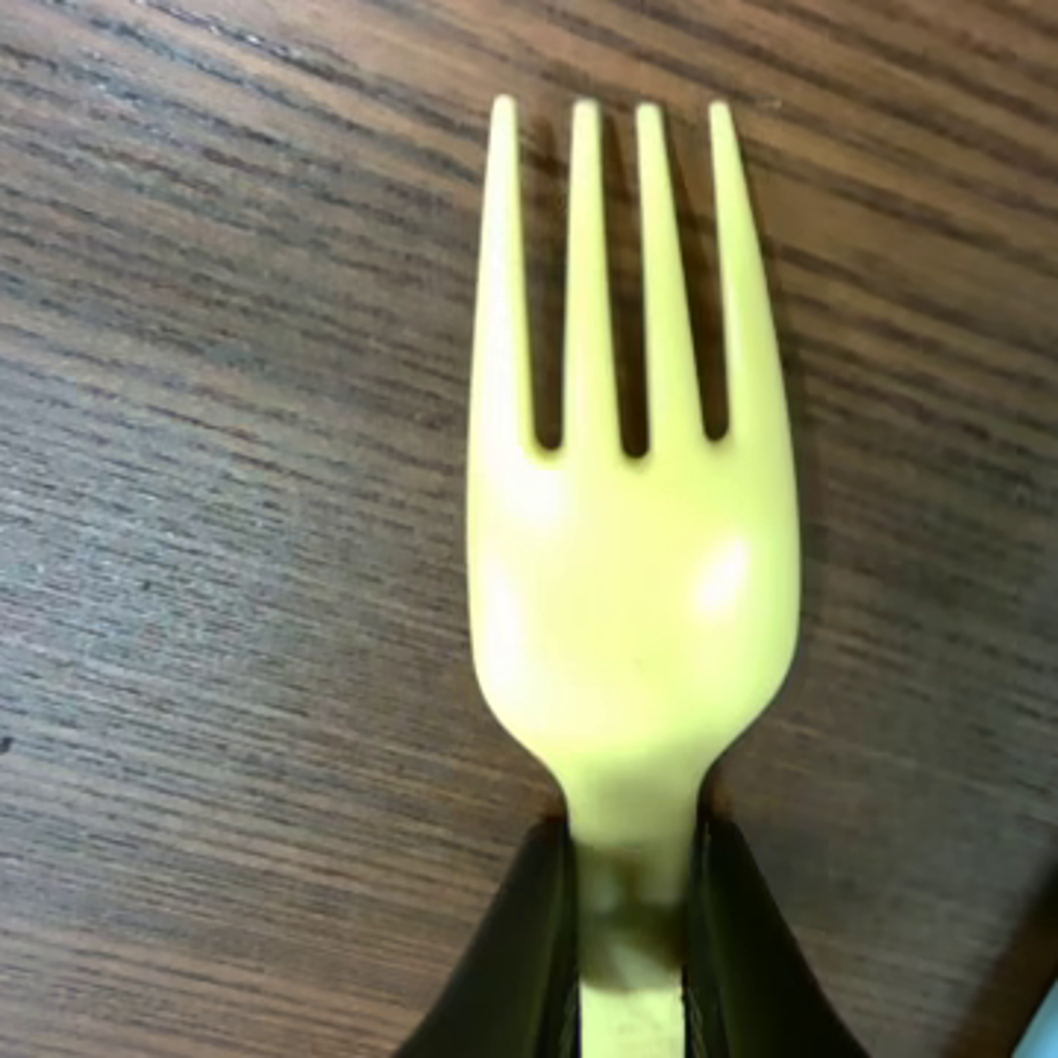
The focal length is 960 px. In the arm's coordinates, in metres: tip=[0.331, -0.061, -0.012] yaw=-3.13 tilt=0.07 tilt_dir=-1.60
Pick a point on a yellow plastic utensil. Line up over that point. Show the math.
Yellow plastic utensil: pixel (630, 548)
Going straight down, the gripper lands at: (632, 868)
Offset right in the image ≈ -0.001 m
Offset up in the image ≈ 0.036 m
Image right, in the arm's axes = (cos(yaw), sin(yaw)) = (cos(-3.13), sin(-3.13)) = (-1.000, -0.012)
Image up, in the arm's axes = (-sin(yaw), cos(yaw)) = (0.012, -1.000)
Move = offset right × image right + offset up × image up = -0.001 × (-1.000, -0.012) + 0.036 × (0.012, -1.000) = (0.001, -0.036) m
Target = tip + move = (0.331, -0.061) + (0.001, -0.036) = (0.332, -0.097) m
Distance to move = √(0.001² + (-0.036)²) = 0.036 m
Lined up before the move (within 0.02 m)? 0.036 ≥ 0.02, so no
